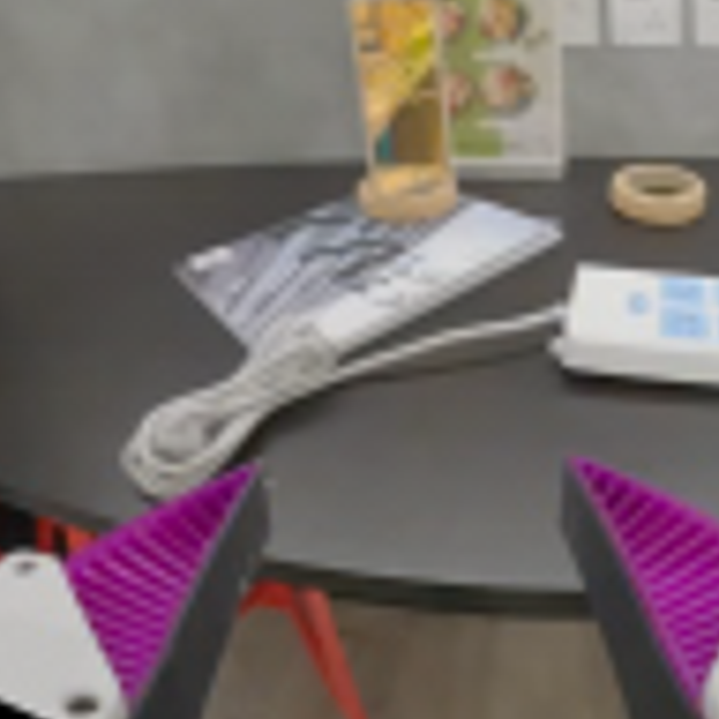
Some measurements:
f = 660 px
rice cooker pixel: not visible
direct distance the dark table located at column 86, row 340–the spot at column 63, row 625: 19.8 in
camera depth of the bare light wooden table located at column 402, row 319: can't see any bare light wooden table
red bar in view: yes
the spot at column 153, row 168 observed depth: 36.5 in
